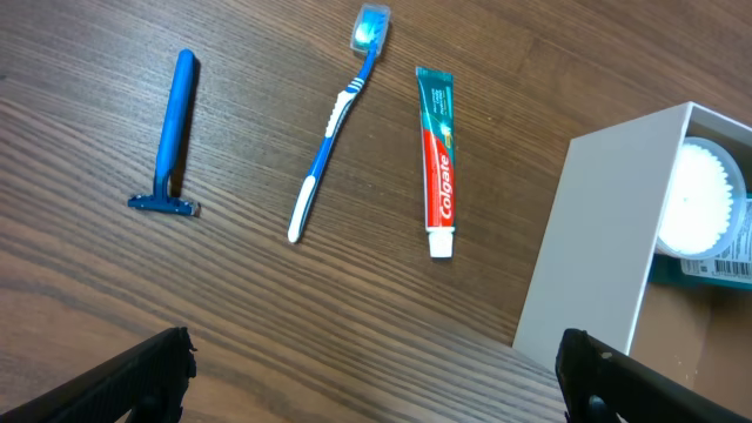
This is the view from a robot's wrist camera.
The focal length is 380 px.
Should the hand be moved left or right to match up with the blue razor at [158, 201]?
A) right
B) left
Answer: B) left
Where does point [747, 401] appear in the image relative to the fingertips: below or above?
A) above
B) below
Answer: B) below
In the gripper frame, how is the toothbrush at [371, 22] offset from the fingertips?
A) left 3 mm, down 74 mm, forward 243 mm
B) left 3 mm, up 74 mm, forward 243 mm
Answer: B) left 3 mm, up 74 mm, forward 243 mm
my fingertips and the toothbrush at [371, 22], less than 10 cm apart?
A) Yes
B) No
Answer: B) No
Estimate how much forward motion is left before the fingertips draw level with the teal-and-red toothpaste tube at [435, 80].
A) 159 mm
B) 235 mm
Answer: B) 235 mm
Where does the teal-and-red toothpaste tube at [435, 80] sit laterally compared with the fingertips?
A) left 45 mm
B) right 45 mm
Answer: B) right 45 mm
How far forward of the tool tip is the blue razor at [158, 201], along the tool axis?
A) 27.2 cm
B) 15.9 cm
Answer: B) 15.9 cm
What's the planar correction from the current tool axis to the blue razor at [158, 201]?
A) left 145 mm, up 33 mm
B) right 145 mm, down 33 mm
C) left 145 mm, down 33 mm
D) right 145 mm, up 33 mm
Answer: C) left 145 mm, down 33 mm
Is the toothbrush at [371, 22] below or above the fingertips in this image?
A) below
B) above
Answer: B) above
